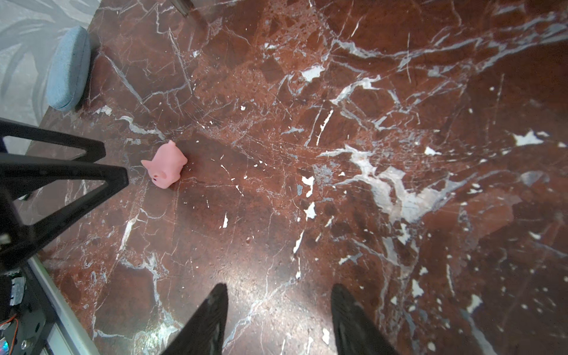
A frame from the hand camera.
1. Tell me the distance between the camera and the point at <472, 42>.
14.7 cm
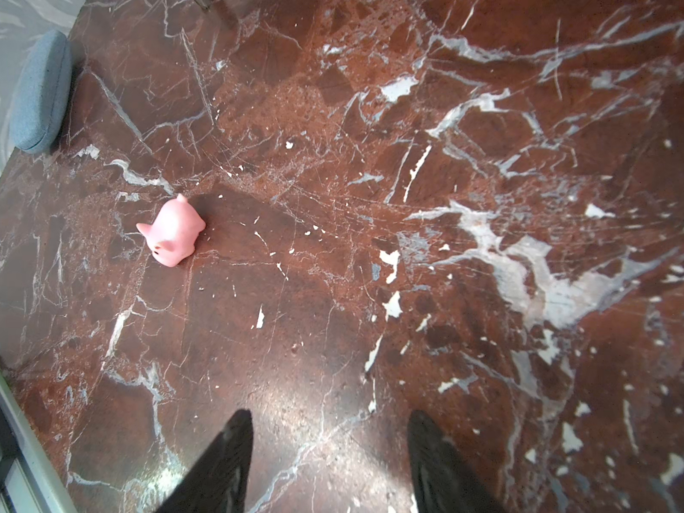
2. Tell me the distance between the camera and the point at <331, 107>.
19.7 cm
